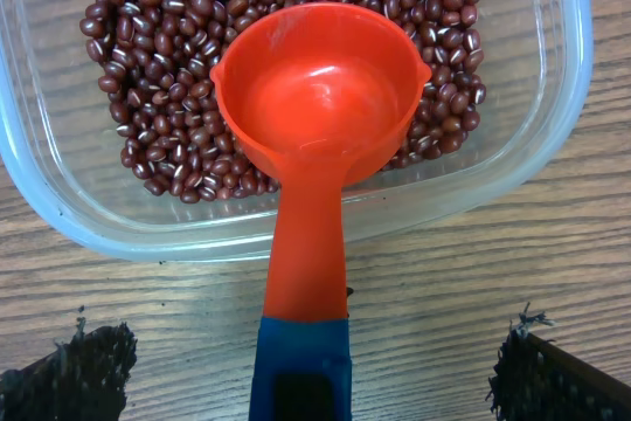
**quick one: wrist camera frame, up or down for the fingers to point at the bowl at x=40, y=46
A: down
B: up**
B

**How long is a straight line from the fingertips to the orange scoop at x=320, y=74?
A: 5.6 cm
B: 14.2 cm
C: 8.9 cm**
C

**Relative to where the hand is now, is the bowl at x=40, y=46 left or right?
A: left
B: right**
A

